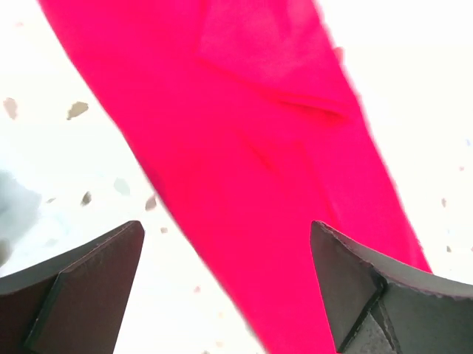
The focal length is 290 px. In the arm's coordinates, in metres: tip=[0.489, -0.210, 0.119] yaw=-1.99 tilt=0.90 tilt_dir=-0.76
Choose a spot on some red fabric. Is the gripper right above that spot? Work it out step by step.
Red fabric: pixel (229, 97)
Spot straight below the gripper: (180, 206)
Offset right in the picture: about 0.042 m
Offset up in the picture: about 0.095 m
Picture right, in the arm's axes = (cos(yaw), sin(yaw)) = (cos(-1.99), sin(-1.99)) = (-0.407, -0.913)
Picture up, in the arm's axes = (-sin(yaw), cos(yaw)) = (0.913, -0.407)
Move = offset right * picture right + offset up * picture up = 0.042 * (-0.407, -0.913) + 0.095 * (0.913, -0.407) = (0.070, -0.077) m
Goal = tip + move = (0.489, -0.210) + (0.070, -0.077) = (0.559, -0.287) m
Distance to move = sqrt(0.070^2 + (-0.077)^2) = 0.104 m
Lined up (within 0.02 m)? 0.104 >= 0.02, so no
